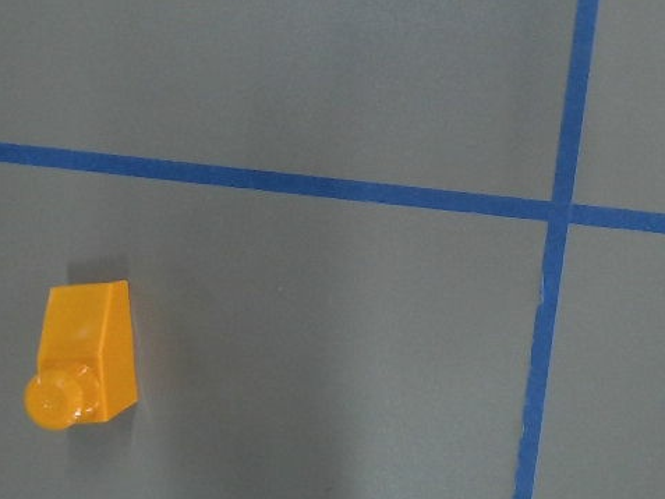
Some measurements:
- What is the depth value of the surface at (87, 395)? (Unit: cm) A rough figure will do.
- 29 cm
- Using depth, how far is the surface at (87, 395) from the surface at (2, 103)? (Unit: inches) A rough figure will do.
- 6 in
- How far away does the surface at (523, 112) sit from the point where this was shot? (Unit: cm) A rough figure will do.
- 31 cm
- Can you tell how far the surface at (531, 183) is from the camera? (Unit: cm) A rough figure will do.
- 31 cm
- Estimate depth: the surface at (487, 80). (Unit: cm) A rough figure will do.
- 31 cm
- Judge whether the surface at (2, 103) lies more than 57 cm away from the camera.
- no
